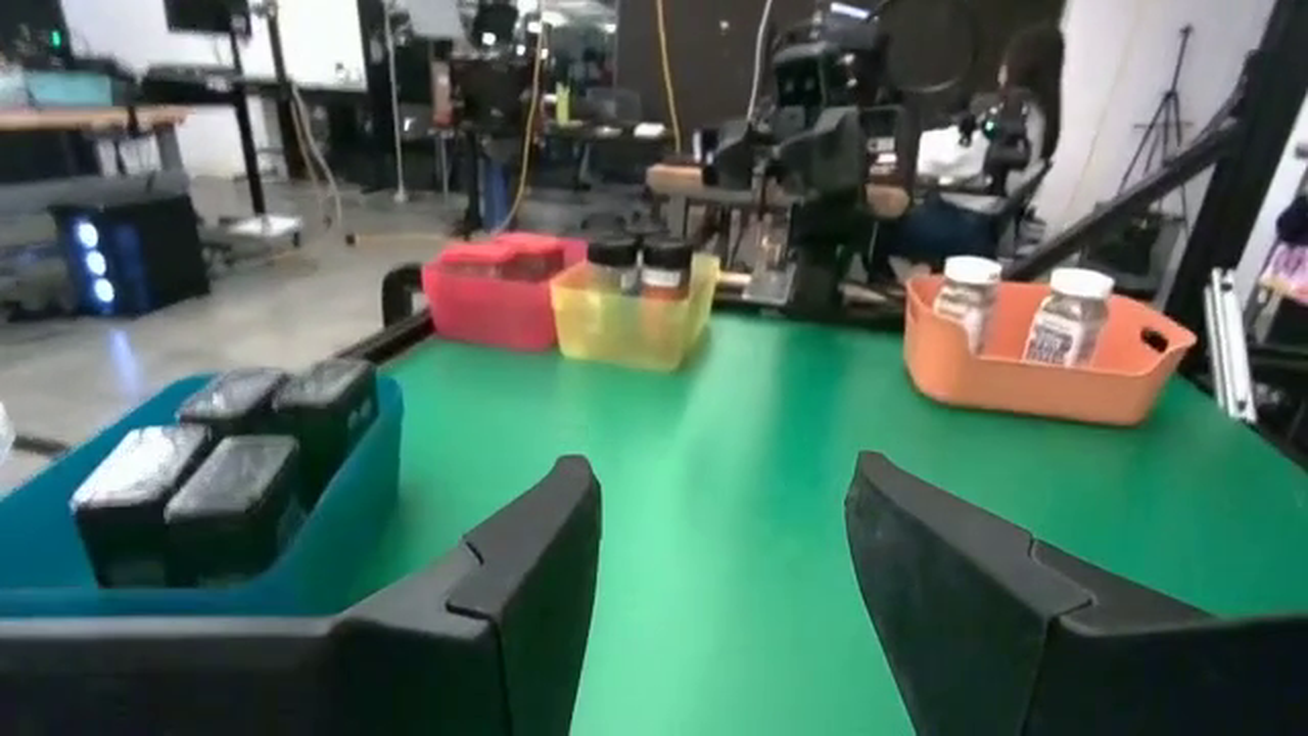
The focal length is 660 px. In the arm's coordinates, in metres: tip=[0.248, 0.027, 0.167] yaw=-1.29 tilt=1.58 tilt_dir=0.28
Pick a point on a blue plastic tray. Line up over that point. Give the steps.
Blue plastic tray: pixel (29, 571)
Going straight down, the gripper lands: below the picture
Gap right in the picture: about -0.270 m
Gap up in the picture: about 0.139 m
Picture right, in the arm's axes = (cos(yaw), sin(yaw)) = (cos(-1.29), sin(-1.29)) = (0.277, -0.961)
Picture up, in the arm's axes = (-sin(yaw), cos(yaw)) = (0.961, 0.277)
Move = gap right * picture right + gap up * picture up = -0.270 * (0.277, -0.961) + 0.139 * (0.961, 0.277) = (0.059, 0.298) m
Goal = tip + move = (0.248, 0.027) + (0.059, 0.298) = (0.307, 0.325) m
Length of the move = sqrt(0.059^2 + 0.298^2) = 0.304 m
Lined up already (within 0.02 m)? 0.304 >= 0.02, so no
